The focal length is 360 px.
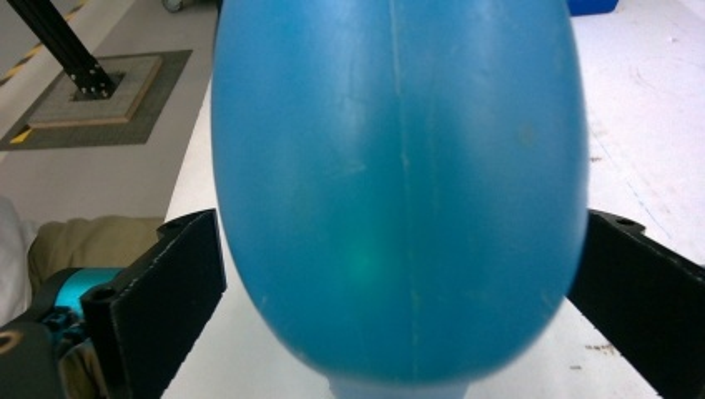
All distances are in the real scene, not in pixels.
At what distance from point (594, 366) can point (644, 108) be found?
200mm

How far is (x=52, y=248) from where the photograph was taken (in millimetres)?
338

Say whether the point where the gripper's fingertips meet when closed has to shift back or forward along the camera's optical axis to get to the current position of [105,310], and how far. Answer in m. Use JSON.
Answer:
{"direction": "back", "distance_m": 0.057}

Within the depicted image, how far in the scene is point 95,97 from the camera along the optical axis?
1135 mm

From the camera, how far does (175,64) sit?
1271mm

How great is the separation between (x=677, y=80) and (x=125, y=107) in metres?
1.26

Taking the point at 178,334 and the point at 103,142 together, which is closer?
the point at 178,334

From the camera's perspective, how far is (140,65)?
123.1 centimetres

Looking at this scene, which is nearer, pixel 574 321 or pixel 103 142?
pixel 574 321

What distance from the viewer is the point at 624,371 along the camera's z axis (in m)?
0.16

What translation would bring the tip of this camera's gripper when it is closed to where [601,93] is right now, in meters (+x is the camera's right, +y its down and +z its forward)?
(0.182, -0.087, 0.163)

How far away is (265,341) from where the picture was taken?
186mm

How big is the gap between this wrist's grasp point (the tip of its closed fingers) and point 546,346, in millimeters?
123

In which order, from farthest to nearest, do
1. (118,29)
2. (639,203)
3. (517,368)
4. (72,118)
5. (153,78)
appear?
(118,29), (153,78), (72,118), (639,203), (517,368)

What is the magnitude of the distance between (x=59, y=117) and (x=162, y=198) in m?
0.50

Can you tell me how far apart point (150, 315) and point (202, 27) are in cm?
161.5

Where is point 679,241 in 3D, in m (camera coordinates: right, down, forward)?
(0.181, 0.024, 0.199)

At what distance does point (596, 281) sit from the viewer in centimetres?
8.3

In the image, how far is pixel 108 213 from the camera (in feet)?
2.91

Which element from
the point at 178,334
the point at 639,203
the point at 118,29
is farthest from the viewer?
the point at 118,29

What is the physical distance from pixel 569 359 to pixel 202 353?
180mm

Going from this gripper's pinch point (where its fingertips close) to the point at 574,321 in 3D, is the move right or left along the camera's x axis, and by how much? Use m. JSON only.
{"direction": "right", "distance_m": 0.102}

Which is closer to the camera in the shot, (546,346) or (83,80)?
(546,346)

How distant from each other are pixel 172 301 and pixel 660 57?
38.9cm

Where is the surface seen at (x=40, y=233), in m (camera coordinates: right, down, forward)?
(-0.303, 0.034, 0.349)

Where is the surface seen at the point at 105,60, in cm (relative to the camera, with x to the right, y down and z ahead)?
(-87.2, -49.0, 126.9)

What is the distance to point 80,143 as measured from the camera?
1.04 meters
